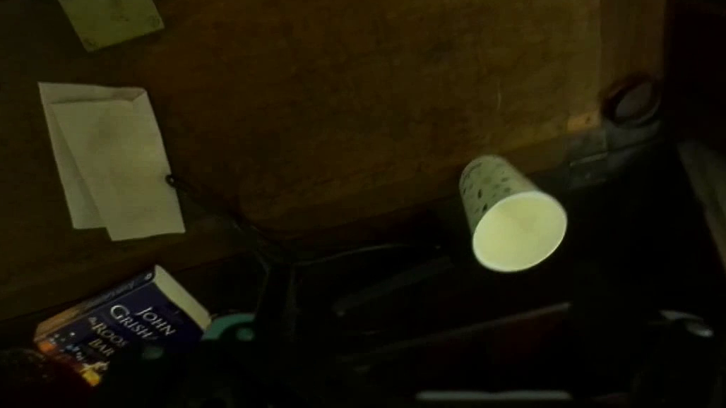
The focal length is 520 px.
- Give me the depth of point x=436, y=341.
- 72.6 centimetres
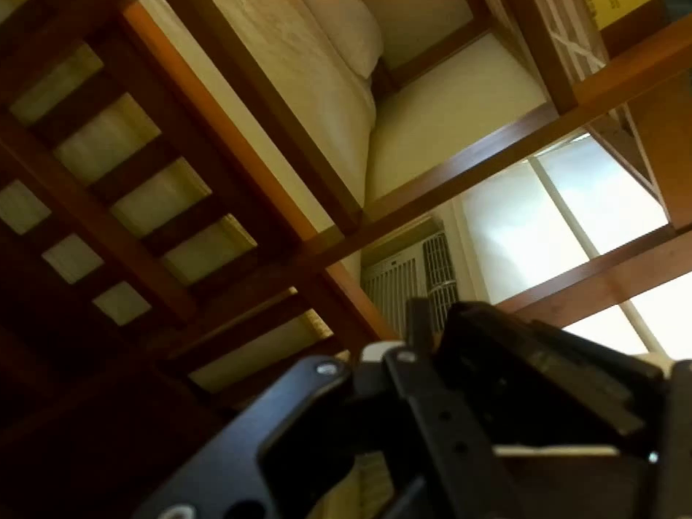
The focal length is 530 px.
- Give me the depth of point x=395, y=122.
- 213.7 centimetres
